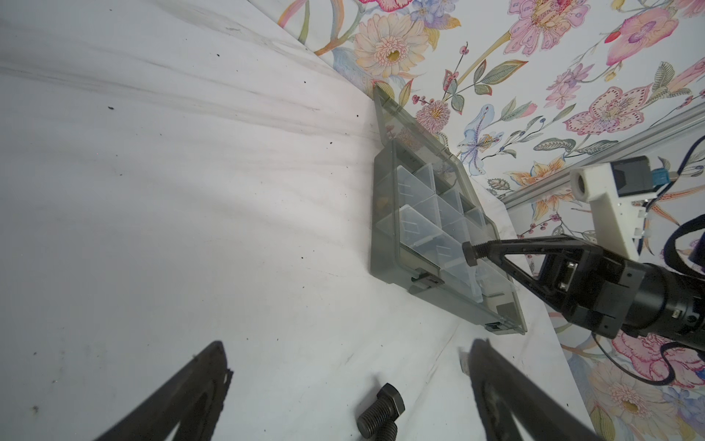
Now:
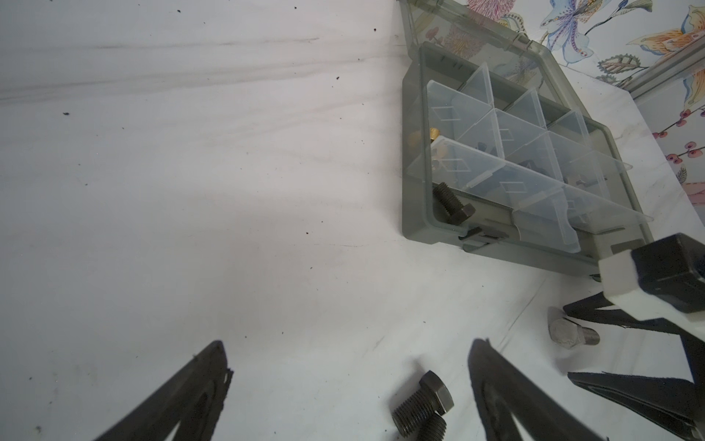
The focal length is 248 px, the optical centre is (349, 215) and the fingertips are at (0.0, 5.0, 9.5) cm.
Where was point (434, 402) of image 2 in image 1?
[391, 407]
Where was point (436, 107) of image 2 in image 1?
[399, 184]
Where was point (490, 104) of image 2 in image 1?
[433, 190]
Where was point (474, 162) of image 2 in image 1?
[423, 227]
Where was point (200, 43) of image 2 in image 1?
[232, 85]
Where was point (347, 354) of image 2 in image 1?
[326, 365]
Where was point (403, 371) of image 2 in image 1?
[366, 385]
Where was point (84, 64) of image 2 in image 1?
[131, 71]
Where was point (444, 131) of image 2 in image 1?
[400, 201]
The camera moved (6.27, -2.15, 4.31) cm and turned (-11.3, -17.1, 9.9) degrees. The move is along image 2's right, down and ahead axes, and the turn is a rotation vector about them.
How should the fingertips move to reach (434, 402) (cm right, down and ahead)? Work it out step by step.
Same point in image 1: (391, 407)
Lens distortion: small
With the camera's turn undone = (391, 407) rotated by (11.3, 17.1, -9.9) degrees = (492, 339)
Disparity in y = 339 - 402 = -63 px
Pixels from centre = 339 - 215 = 124 px
Depth = (focal length × move down - pixels from centre × move ahead) / disparity = (248 × (-2.15) - 124 × 4.31) / (-63) = (-533.2 - 534.44) / (-63) = -1067.64 / (-63) = 16.9 cm
Right of the camera ≈ 5.9 cm
Down from the camera ≈ 11.9 cm
From the fingertips = (right, down, depth) - fingertips = (5.9, 11.9, 16.9) - (0.0, 5.0, 9.5) = (5.9, 6.9, 7.4) cm
Between the fingers? no
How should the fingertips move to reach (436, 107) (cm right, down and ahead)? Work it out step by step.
Same point in image 1: (399, 184)
Lens distortion: small
With the camera's turn undone = (399, 184) rotated by (11.3, 17.1, -9.9) degrees = (476, 109)
Disparity in x = 476 - 436 = 40 px
Pixels from centre = 476 - 349 = 127 px
Depth = (focal length × move right - pixels from centre × move ahead) / disparity = (248 × 6.27 - 127 × 4.31) / 40 = (1554.96 - 547.37) / 40 = 1007.59 / 40 = 25.2 cm
Right of the camera ≈ 8.9 cm
Down from the camera ≈ -10.3 cm
From the fingertips = (right, down, depth) - fingertips = (8.9, -10.3, 25.2) - (0.0, 5.0, 9.5) = (8.9, -15.3, 15.7) cm
Between the fingers? no
